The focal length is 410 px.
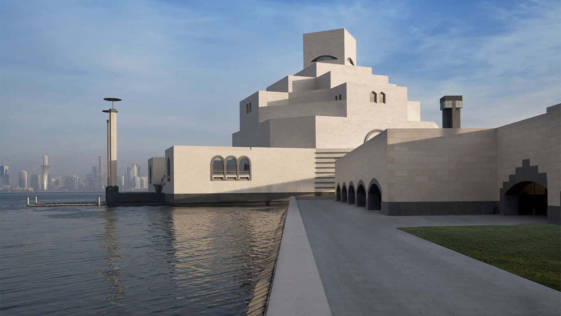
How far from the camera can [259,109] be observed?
5453 centimetres

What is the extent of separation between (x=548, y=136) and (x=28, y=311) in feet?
56.5

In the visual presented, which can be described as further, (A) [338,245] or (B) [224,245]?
(B) [224,245]

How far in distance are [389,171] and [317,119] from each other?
2914cm

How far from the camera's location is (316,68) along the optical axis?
55.2 m

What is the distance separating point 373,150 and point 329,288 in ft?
54.7

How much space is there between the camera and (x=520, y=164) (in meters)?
17.3

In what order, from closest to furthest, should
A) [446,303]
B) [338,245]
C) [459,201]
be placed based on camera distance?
[446,303]
[338,245]
[459,201]

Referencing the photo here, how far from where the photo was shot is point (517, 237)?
440 inches

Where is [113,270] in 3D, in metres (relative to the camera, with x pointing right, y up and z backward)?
(-4.66, -3.13, -11.34)

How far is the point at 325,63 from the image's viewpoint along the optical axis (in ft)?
182

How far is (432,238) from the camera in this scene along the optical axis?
37.6ft

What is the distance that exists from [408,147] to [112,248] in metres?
13.8

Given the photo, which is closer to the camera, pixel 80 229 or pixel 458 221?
pixel 458 221

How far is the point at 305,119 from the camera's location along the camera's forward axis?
4891 centimetres

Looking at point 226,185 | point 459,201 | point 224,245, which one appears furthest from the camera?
point 226,185

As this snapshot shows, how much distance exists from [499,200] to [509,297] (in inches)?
589

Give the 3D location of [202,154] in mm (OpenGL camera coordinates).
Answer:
(-8670, 343, -45125)

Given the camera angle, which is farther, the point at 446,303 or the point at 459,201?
the point at 459,201

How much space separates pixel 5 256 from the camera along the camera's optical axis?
14289 millimetres

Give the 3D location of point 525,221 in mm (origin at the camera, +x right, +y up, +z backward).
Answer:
(9639, -2497, -15938)

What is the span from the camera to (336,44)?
188 ft

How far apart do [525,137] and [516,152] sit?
2.80ft
